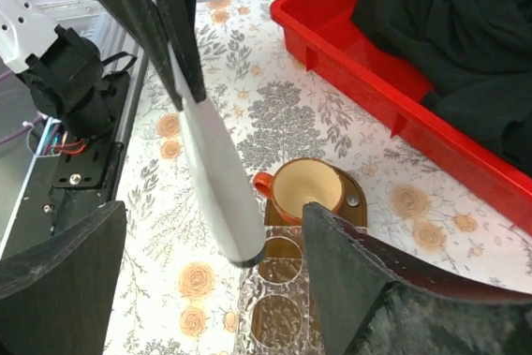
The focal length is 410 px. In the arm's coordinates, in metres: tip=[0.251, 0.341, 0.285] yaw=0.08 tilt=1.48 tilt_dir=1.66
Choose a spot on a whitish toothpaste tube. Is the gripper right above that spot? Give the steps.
Whitish toothpaste tube: pixel (219, 186)
Going straight down, the gripper lands at: (261, 321)
Gap right in the image ≈ 0.001 m
Gap up in the image ≈ 0.019 m
Image right, in the arm's axes = (cos(yaw), sin(yaw)) = (cos(0.08), sin(0.08)) = (0.997, 0.080)
Image up, in the arm's axes = (-sin(yaw), cos(yaw)) = (-0.080, 0.997)
Move = gap right × image right + gap up × image up = 0.001 × (0.997, 0.080) + 0.019 × (-0.080, 0.997) = (-0.001, 0.019) m
Target = tip + move = (0.251, 0.341) + (-0.001, 0.019) = (0.250, 0.360) m
Distance to move = √((-0.001)² + 0.019²) = 0.019 m
Lined up (within 0.02 m)? 0.019 < 0.02, so yes
